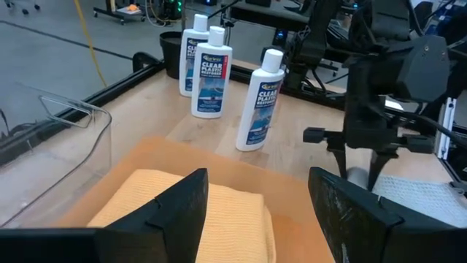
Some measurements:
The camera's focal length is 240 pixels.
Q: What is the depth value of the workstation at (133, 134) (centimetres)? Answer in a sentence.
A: Relative to the camera, the workstation at (133, 134) sits at a depth of 42.5 cm.
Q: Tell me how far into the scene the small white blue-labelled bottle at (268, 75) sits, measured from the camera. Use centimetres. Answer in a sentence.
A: The small white blue-labelled bottle at (268, 75) appears at a camera distance of 35.5 cm.
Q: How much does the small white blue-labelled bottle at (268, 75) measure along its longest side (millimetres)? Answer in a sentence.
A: Measured end to end, the small white blue-labelled bottle at (268, 75) is approximately 178 mm.
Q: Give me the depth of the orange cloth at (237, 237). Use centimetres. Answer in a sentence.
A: From the lens, the orange cloth at (237, 237) is about 24.8 cm away.
